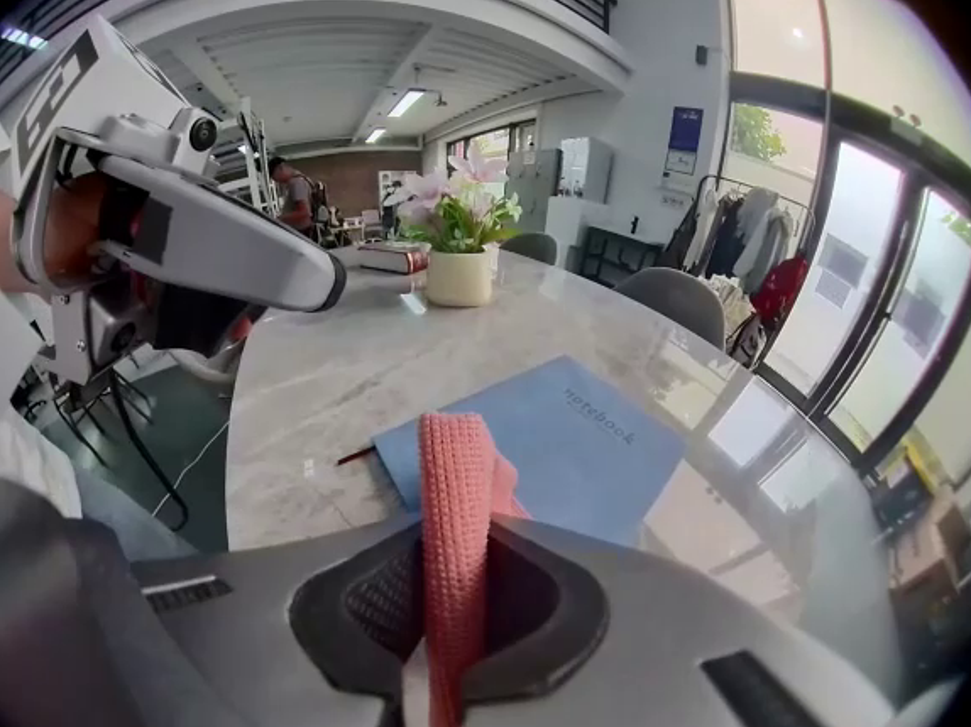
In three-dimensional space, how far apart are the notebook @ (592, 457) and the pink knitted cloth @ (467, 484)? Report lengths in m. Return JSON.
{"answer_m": 0.132}
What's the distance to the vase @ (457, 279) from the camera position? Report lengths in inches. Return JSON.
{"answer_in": 13.8}
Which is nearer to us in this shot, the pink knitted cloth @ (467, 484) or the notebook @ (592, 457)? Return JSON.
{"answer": "pink knitted cloth"}
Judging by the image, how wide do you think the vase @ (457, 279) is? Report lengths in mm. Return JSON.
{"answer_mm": 96}
